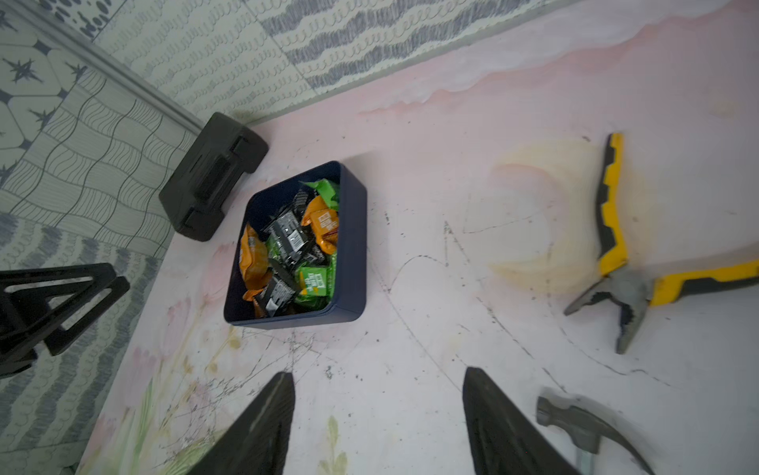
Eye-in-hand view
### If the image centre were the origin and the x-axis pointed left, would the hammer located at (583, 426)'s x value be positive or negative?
negative

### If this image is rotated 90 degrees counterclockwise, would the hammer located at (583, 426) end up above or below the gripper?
above

